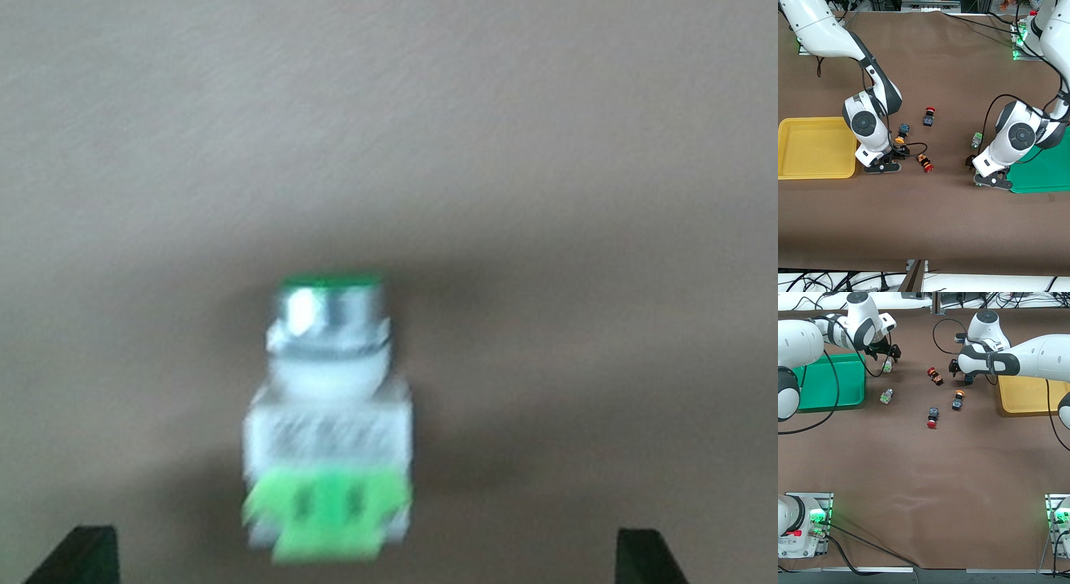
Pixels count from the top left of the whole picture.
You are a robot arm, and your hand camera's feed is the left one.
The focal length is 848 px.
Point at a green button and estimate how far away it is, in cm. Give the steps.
Pixel: (329, 443)
Opposite edges: (328, 277), (328, 558)
Size in the image = 558 - 277 = 281 px
Physical size ≈ 6.1 cm
Distance from the camera = focal length * physical size / size in the image = 848 * 6.1 / 281 = 18.4 cm
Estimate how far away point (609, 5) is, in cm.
20.5
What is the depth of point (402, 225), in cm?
20.5
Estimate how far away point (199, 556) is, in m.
0.21
